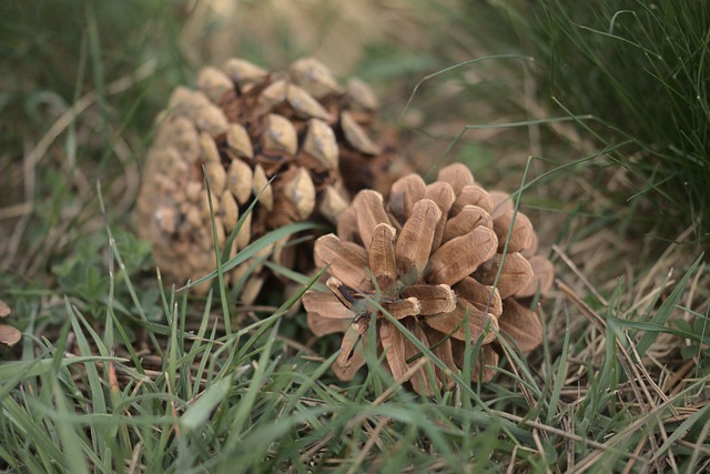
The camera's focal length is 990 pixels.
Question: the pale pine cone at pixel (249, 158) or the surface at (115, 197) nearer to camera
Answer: I'd say the pale pine cone at pixel (249, 158).

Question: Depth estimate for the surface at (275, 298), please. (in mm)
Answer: I'd estimate 296 mm.

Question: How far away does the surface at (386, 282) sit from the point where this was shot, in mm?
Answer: It's about 261 mm away.

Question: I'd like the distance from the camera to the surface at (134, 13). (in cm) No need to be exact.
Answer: 36 cm or so.

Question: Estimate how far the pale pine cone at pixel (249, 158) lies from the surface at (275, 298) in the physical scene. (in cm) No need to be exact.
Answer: roughly 4 cm

